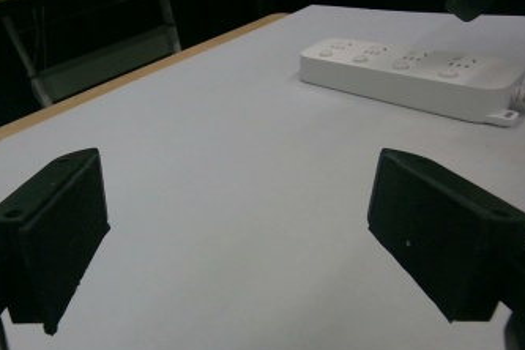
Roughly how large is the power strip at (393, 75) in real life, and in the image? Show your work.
Real size ≈ 19.6 cm
Opposite edges: (302, 61), (510, 94)
Size in the image = sqrt((510 - 302)^2 + (94 - 61)^2) = 211 px
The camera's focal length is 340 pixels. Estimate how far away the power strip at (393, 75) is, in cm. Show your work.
Distance from the camera = focal length * real size / size in the image = 340 * 19.6 / 211 = 31.6 cm
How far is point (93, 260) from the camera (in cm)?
24.5
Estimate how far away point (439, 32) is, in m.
0.468
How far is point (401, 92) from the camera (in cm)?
32.7
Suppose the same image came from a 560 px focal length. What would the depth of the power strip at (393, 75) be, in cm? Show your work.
Distance from the camera = focal length * real size / size in the image = 560 * 19.6 / 211 = 52.0 cm
